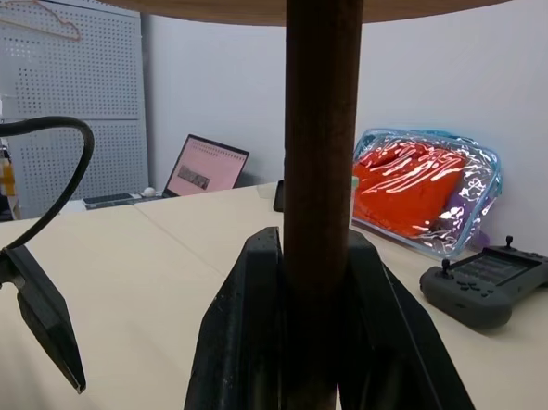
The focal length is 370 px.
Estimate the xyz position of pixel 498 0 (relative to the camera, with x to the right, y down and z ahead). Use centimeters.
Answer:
(5.9, -5.4, 9.7)

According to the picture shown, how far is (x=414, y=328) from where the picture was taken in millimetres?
62

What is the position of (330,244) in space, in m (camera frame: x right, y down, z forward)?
(0.010, 0.007, 0.067)

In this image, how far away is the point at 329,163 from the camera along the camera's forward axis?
0.064 m

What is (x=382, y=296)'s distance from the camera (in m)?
0.065

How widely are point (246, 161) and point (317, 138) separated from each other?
0.953 meters

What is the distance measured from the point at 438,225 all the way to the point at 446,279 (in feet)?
0.556

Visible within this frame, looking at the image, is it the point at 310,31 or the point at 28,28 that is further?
the point at 28,28

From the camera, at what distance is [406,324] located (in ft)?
0.201

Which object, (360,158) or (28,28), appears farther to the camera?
(28,28)

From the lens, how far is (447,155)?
61.7 cm

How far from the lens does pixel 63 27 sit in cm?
121.3

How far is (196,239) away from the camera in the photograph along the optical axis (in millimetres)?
571

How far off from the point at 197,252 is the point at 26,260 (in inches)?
12.71

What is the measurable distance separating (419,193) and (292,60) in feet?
1.989

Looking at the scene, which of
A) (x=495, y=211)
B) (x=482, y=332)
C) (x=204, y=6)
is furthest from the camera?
(x=495, y=211)

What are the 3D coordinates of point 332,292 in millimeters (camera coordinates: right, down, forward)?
(11, 17, 69)

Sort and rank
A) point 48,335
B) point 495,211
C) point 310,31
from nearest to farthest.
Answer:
point 310,31 < point 48,335 < point 495,211

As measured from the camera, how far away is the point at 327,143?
0.064 m

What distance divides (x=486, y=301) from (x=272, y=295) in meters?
0.407

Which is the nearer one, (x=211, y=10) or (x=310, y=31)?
(x=310, y=31)

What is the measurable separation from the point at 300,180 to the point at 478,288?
43.2cm

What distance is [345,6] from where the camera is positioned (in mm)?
62
